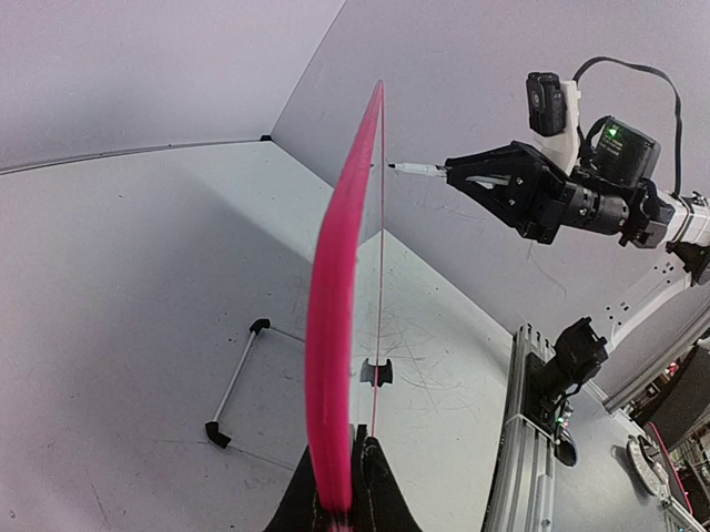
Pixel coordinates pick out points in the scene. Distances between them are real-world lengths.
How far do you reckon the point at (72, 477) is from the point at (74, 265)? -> 219 mm.
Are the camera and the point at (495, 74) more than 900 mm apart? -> No.
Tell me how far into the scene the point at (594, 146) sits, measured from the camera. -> 305 mm.
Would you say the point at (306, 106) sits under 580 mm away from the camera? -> No.
